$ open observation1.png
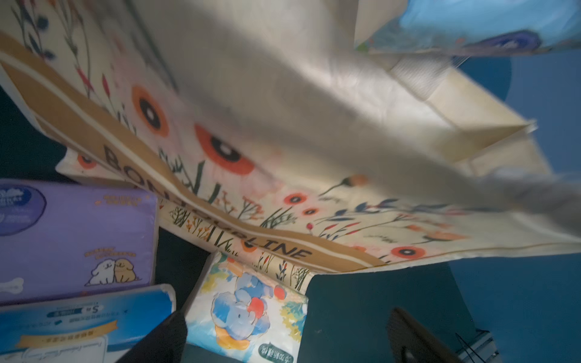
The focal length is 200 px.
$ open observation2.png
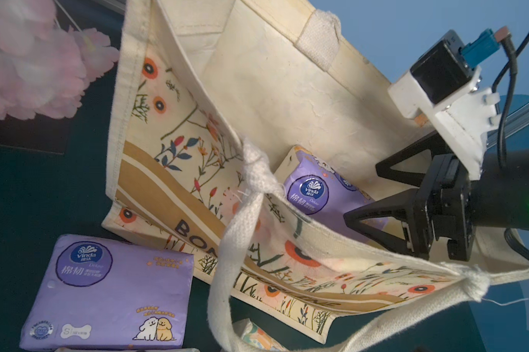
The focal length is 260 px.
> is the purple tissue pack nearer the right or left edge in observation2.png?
left
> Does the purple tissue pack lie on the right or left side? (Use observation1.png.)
left
